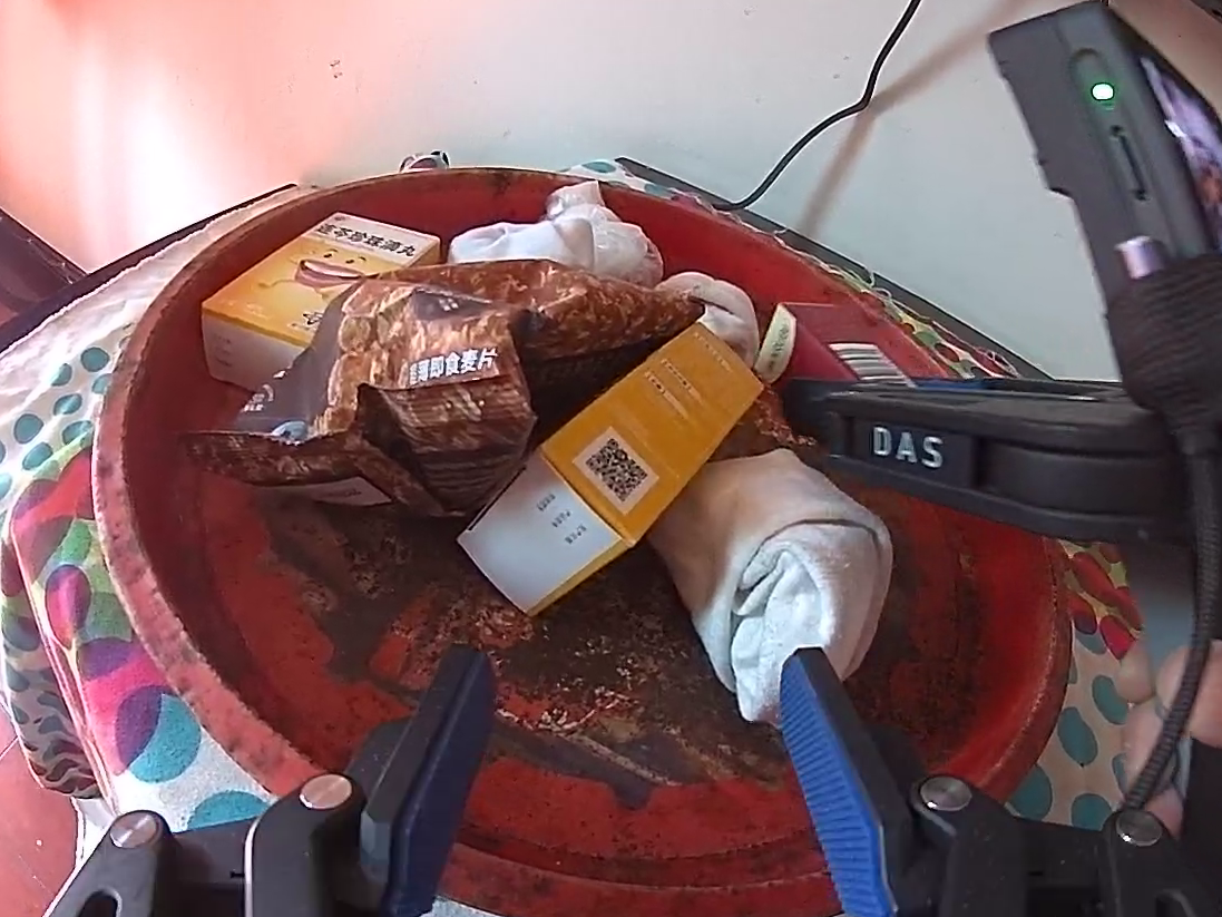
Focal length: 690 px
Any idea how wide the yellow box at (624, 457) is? About 30 mm.
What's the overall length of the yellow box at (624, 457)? Approximately 98 mm.
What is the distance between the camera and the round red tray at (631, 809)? 151 mm.
